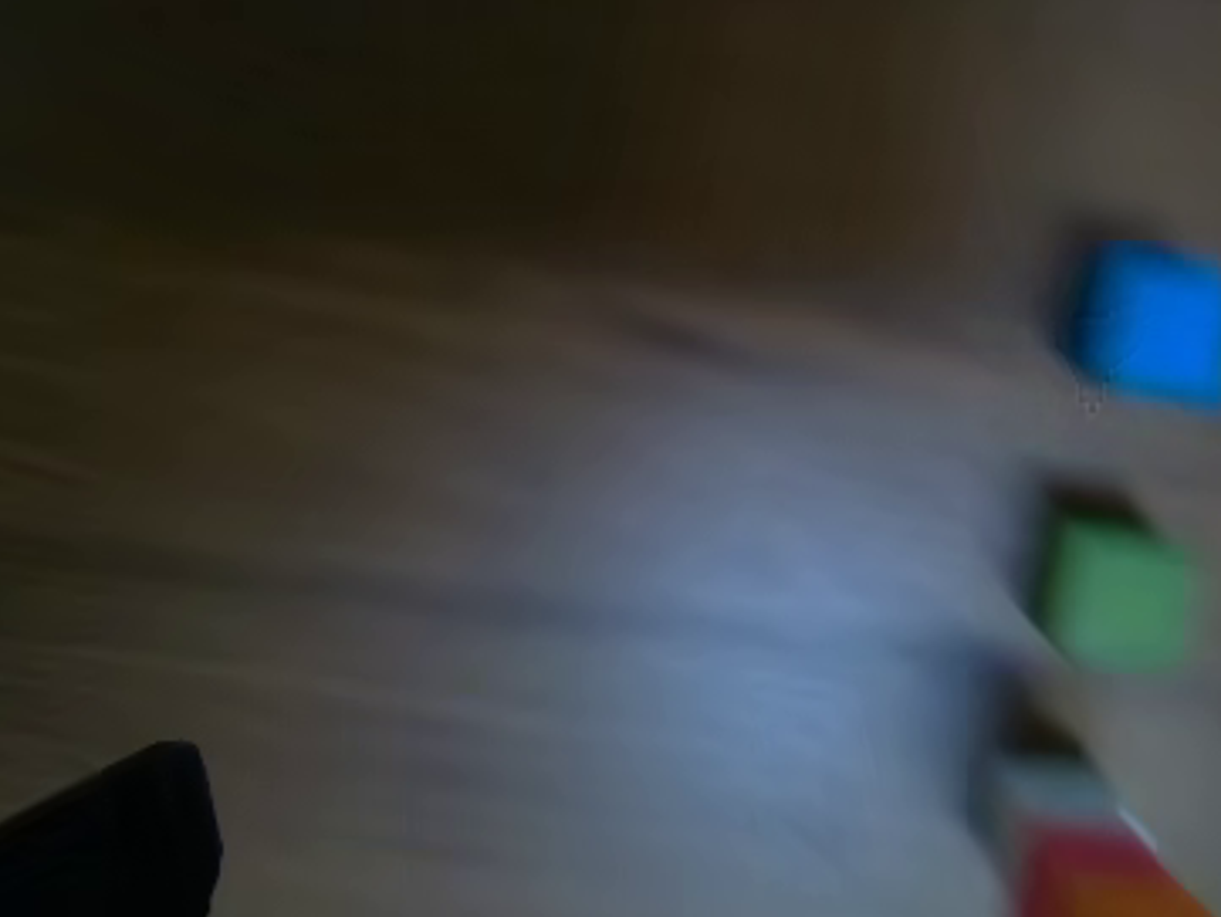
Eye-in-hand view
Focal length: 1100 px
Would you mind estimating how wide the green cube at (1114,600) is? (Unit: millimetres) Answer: 31mm, roughly.
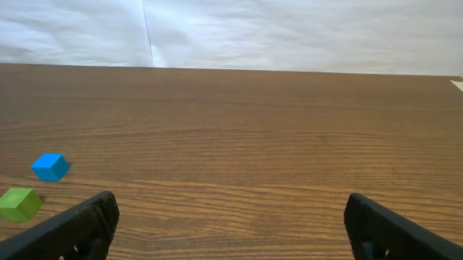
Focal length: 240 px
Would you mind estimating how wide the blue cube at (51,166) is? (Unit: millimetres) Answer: 41mm, roughly.
